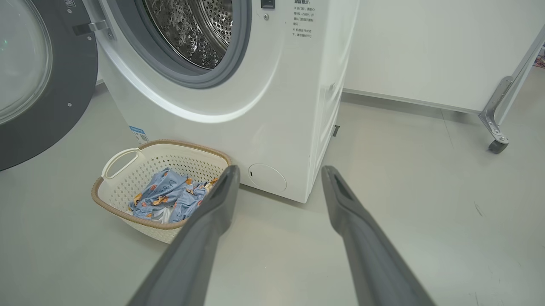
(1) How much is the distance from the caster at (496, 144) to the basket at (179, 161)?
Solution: Approximately 1082 mm.
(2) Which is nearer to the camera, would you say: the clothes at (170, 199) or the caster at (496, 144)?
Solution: The clothes.
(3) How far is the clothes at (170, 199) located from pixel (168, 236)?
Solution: Approximately 131 mm.
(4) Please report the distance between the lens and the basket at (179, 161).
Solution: Approximately 594 mm.
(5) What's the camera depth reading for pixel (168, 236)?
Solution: Approximately 428 mm.
